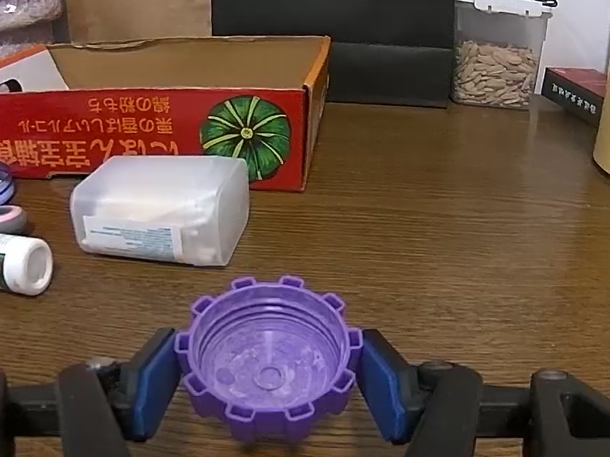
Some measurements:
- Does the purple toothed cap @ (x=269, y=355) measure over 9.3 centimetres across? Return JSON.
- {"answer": false}
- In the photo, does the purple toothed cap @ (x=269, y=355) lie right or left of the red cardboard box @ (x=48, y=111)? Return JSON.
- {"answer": "right"}
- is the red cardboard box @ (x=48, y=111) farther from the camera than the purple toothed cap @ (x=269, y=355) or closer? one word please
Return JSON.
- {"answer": "farther"}
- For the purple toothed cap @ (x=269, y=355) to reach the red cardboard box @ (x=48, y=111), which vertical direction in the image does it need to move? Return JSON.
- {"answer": "up"}
